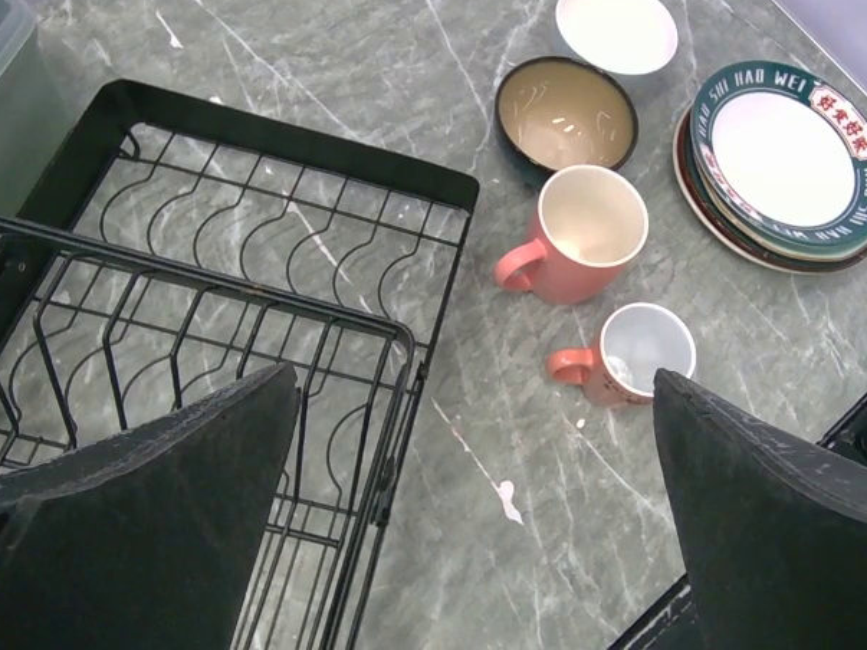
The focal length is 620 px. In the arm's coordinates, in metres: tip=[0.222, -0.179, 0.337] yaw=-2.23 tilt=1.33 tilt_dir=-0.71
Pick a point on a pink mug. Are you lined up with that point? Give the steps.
Pink mug: pixel (590, 219)
Spot straight below the gripper: (399, 522)
Error right in the picture: about 0.126 m
Error up in the picture: about 0.219 m
Picture right, in the arm's axes = (cos(yaw), sin(yaw)) = (cos(-2.23), sin(-2.23)) = (-0.612, -0.790)
Picture up, in the arm's axes = (-sin(yaw), cos(yaw)) = (0.790, -0.612)
Move = error right * picture right + error up * picture up = 0.126 * (-0.612, -0.790) + 0.219 * (0.790, -0.612) = (0.096, -0.234) m
Goal = tip + move = (0.222, -0.179) + (0.096, -0.234) = (0.318, -0.413) m
Length of the move = sqrt(0.096^2 + (-0.234)^2) = 0.253 m
Lined up (within 0.02 m)? 0.253 >= 0.02, so no
